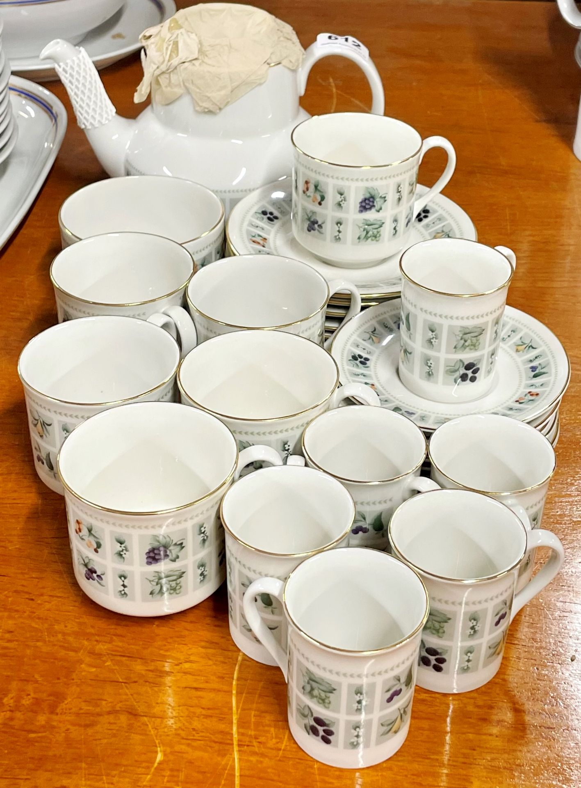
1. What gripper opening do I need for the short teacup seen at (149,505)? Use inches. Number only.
2.8
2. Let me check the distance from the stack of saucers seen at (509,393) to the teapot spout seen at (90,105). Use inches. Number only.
12.8
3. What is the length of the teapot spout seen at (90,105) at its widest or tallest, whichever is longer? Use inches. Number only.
3.7
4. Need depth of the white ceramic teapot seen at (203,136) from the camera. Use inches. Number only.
35.4
